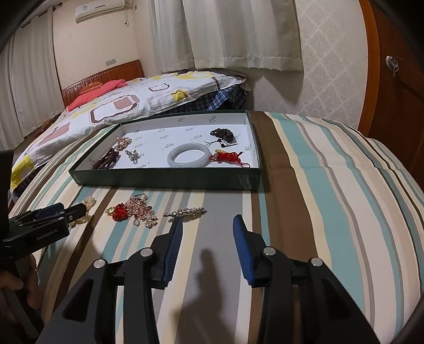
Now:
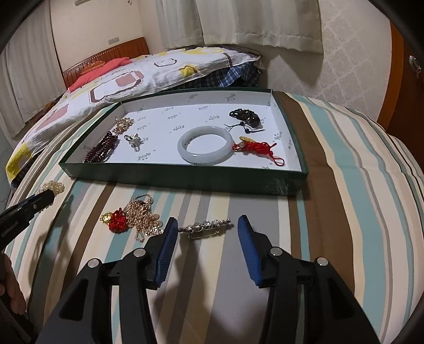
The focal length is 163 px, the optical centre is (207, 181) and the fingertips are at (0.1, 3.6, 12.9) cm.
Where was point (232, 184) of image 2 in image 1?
[207, 183]
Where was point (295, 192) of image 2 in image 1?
[257, 187]
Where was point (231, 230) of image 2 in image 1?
[205, 215]
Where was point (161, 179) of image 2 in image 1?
[154, 182]
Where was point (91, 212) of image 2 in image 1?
[97, 208]
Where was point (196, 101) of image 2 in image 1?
[184, 123]
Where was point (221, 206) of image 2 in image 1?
[198, 198]
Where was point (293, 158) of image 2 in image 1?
[255, 161]
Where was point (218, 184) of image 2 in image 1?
[197, 184]
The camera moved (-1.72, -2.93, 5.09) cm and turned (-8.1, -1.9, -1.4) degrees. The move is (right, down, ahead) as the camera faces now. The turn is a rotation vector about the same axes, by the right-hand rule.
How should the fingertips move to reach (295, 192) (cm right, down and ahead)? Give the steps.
Same point in image 1: (257, 187)
Lens distortion: too large to triangulate
Depth by eye ≈ 13.8 cm
Right of the camera ≈ 8.4 cm
Down from the camera ≈ 1.0 cm
Offset = (right, down, depth) - fingertips = (8.4, 1.0, 13.8) - (0.1, 3.6, 12.9) = (8.3, -2.6, 0.9) cm
Between the fingers? no
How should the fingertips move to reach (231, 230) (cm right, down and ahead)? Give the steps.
Same point in image 1: (205, 215)
Lens distortion: small
With the camera's turn undone = (205, 215) rotated by (8.1, 1.9, 1.4) degrees = (210, 191)
Shift in y = 191 - 230 = -39 px
Pixels from centre = 191 - 181 = 10 px
Depth = (focal length * move down - pixels from centre * move ahead) / shift = (163 * (-2.93) - 10 * 5.09) / (-39) = (-477.59 - 50.9) / (-39) = -528.49 / (-39) = 13.6 cm
Right of the camera ≈ 2.2 cm
Down from the camera ≈ 4.2 cm
Offset = (right, down, depth) - fingertips = (2.2, 4.2, 13.6) - (0.1, 3.6, 12.9) = (2.1, 0.6, 0.7) cm
Between the fingers? maybe
